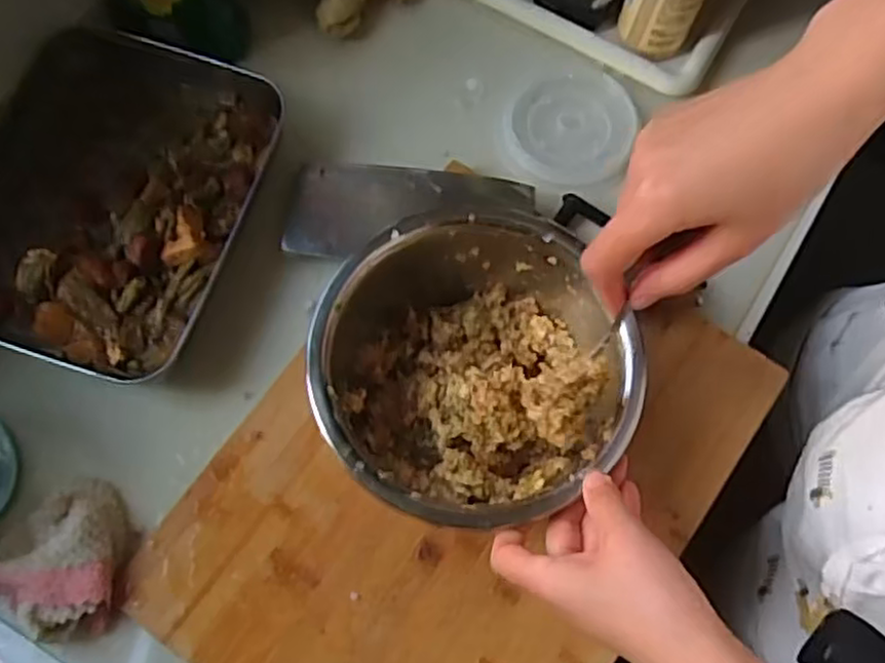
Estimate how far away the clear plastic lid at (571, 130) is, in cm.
57.7
